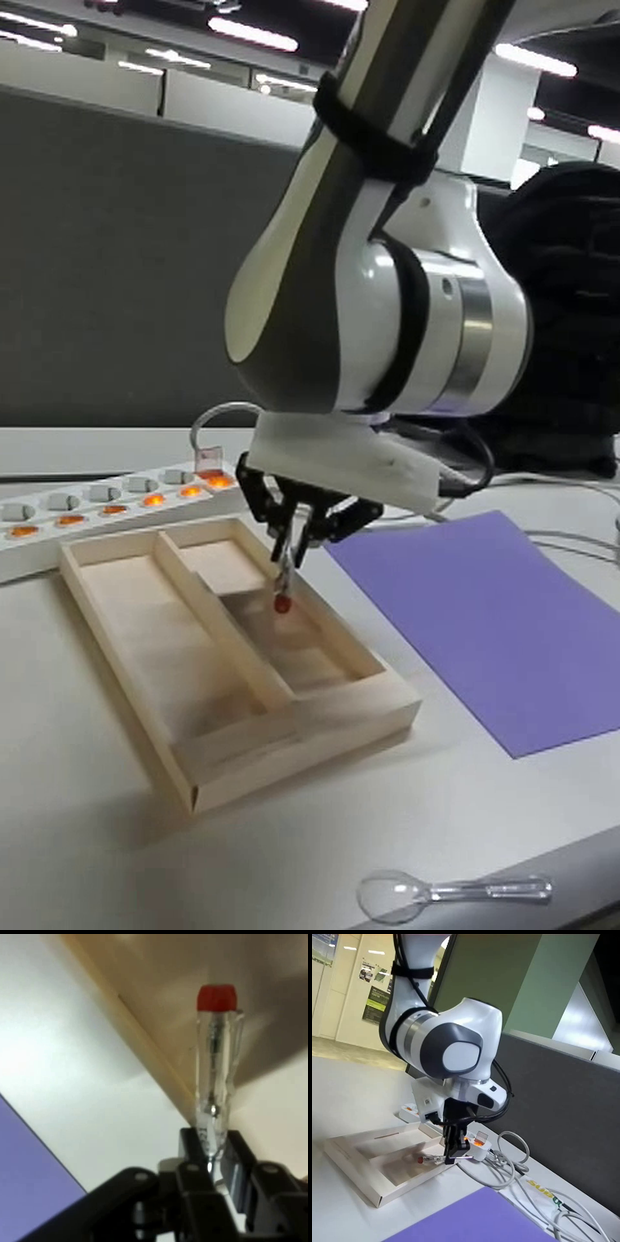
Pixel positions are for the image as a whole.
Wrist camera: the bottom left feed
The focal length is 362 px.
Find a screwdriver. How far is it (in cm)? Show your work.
Location: (216, 1063)
Edge pixels: (218, 1156), (220, 984)
Span in the image = sqrt((220 - 218)^2 + (1156 - 984)^2) = 172 px
Physical span: about 7.2 cm
Depth = focal length * physical span / span in the image = 362 * 7.2 / 172 = 15.2 cm
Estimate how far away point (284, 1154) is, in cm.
21.6
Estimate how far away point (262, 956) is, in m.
0.160
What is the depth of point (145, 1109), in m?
0.200
